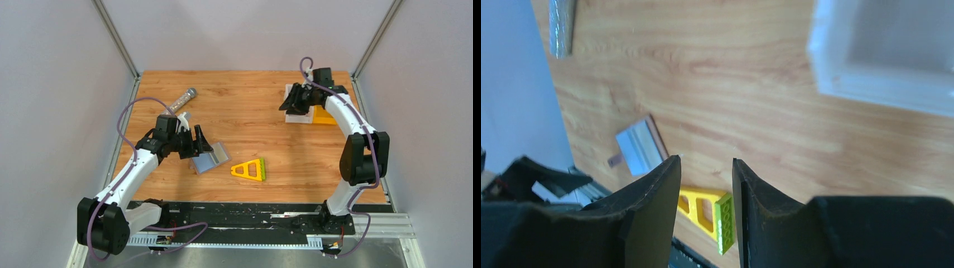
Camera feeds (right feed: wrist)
Input: Depth estimate for the white bin at <824, 61>, please. Give it in inches. Format: JSON
Output: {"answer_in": 6.5}
Input: which is deeper the spot at <893, 107> or the spot at <606, 106>
Format: JSON
Output: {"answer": "spot at <606, 106>"}
Input: I want to know how far the white bin at <824, 61> is from the spot at <674, 146>. Give it in inches. Format: JSON
Output: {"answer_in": 11.7}
